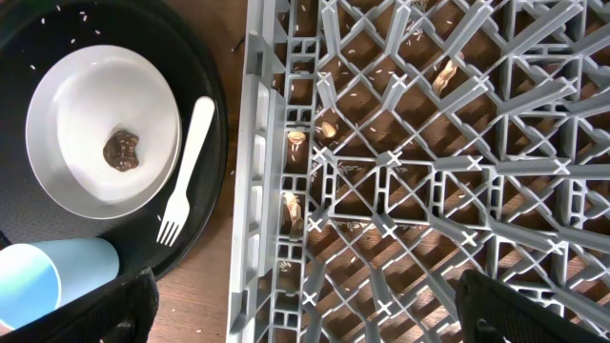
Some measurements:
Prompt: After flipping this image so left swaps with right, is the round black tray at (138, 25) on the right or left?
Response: right

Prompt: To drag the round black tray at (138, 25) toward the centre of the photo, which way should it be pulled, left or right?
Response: right

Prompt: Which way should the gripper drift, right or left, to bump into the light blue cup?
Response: left

